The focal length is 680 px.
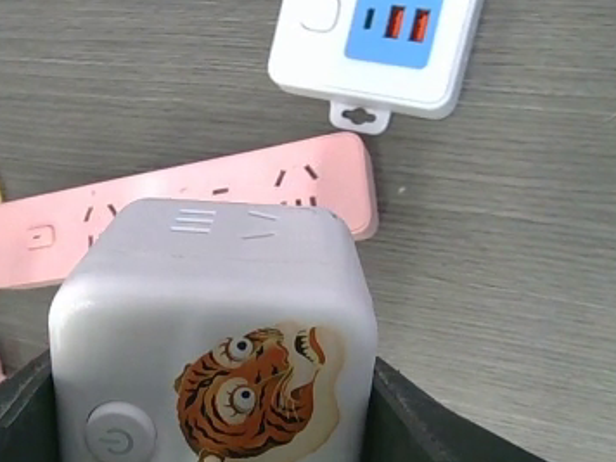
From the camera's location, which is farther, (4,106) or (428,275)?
(4,106)

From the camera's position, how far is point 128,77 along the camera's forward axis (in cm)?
34.6

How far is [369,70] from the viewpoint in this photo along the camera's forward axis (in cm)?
28.4

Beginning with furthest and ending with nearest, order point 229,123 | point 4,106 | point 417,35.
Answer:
point 4,106, point 229,123, point 417,35

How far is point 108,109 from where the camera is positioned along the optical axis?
0.349m

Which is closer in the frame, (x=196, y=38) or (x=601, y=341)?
(x=601, y=341)

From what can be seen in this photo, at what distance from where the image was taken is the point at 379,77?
283mm

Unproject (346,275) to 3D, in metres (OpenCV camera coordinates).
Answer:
(0.007, 0.008, 0.123)

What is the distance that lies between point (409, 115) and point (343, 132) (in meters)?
0.036

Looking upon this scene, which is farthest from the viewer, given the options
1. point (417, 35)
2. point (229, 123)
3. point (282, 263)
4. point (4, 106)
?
point (4, 106)

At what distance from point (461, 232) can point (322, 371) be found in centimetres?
20.1

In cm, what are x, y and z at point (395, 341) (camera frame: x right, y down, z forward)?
(3.9, 5.0, 31.0)

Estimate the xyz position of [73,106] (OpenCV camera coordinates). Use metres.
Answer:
(-0.125, -0.066, 0.354)

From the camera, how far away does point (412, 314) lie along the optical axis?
0.308 meters

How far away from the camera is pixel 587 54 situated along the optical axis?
0.293m

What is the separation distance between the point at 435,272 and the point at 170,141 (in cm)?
14.4

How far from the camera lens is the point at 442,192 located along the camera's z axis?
1.004 ft

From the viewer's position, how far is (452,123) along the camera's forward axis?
1.003 ft

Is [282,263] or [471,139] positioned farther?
[471,139]

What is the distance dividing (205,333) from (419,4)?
206mm

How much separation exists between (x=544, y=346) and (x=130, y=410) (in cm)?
22.3

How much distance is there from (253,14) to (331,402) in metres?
0.252

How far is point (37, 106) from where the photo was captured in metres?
0.360
